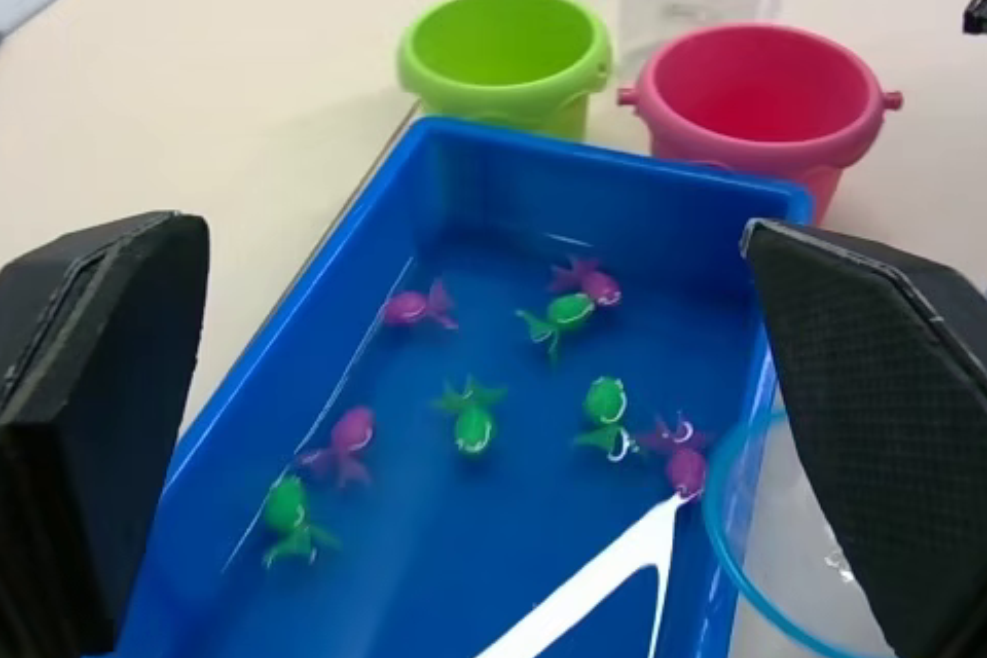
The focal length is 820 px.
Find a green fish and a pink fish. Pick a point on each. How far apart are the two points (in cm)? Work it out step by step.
Green fish: at (284, 504), depth ≈ 33.3 cm
Pink fish: at (352, 432), depth ≈ 35.6 cm
Difference in the image plane ≈ 3.6 cm
Depth difference = 35.6 - 33.3 = 2.3 cm
Distance = √(difference in the image plane² + depth difference²) = √(3.6² + 2.3²) = 4.3 cm
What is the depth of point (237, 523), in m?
0.33
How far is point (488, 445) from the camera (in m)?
0.35
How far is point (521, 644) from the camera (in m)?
0.30
